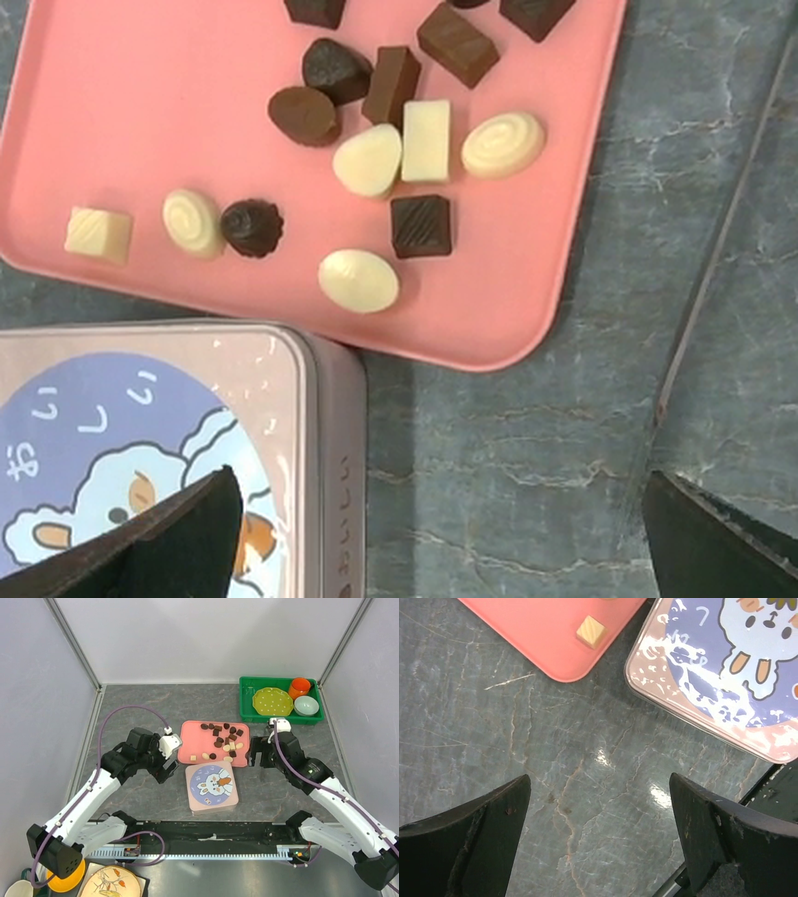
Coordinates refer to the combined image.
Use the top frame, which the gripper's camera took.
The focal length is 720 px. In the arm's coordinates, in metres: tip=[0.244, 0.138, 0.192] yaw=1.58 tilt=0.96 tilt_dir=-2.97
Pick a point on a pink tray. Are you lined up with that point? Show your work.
Pink tray: pixel (141, 74)
Where the gripper would land, going straight down: (537, 462)
Offset right in the picture ≈ -0.201 m
Offset up in the picture ≈ 0.202 m
Picture right, in the arm's axes = (cos(yaw), sin(yaw)) = (cos(1.58), sin(1.58)) = (-0.009, 1.000)
Picture up, in the arm's axes = (-sin(yaw), cos(yaw)) = (-1.000, -0.009)
Move = offset right * picture right + offset up * picture up = -0.201 * (-0.009, 1.000) + 0.202 * (-1.000, -0.009) = (-0.200, -0.203) m
Target = tip + move = (0.244, 0.138) + (-0.200, -0.203) = (0.044, -0.065) m
Distance to move = sqrt((-0.200)^2 + (-0.203)^2) = 0.285 m
Lined up (within 0.02 m)? 0.285 >= 0.02, so no
